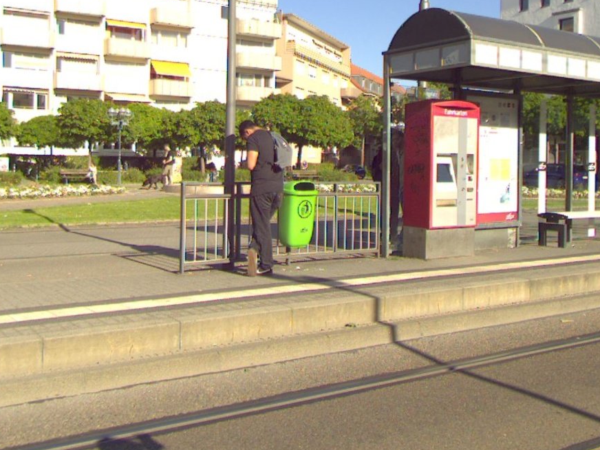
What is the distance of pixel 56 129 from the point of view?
36337 millimetres

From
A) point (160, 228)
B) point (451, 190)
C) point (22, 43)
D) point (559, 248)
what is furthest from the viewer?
point (22, 43)

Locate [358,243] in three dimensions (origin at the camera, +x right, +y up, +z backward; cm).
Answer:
(82, -24, -996)

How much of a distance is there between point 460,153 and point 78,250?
513 cm

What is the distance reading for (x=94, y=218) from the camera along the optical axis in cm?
1433

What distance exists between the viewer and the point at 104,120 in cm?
3480

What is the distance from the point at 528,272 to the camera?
7.42 m

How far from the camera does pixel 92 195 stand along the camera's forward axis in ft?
66.4

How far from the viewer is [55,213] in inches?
580

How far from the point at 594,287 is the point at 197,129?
1269 inches

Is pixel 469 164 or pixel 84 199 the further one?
pixel 84 199

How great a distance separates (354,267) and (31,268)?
354 centimetres

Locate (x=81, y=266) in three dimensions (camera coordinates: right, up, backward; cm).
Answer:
(-241, -45, -731)

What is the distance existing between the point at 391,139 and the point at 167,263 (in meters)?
4.08

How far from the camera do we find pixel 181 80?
5356cm

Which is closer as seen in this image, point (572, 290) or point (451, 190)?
point (572, 290)

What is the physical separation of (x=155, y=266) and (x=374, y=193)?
3077 millimetres

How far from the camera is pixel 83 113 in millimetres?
34285

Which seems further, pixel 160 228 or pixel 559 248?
pixel 160 228

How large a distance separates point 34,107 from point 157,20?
41.8ft

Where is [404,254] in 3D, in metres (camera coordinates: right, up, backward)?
(1.29, -0.34, -8.77)

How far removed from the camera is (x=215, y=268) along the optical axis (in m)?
7.45

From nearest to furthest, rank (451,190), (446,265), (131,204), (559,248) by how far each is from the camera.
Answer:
(446,265), (451,190), (559,248), (131,204)
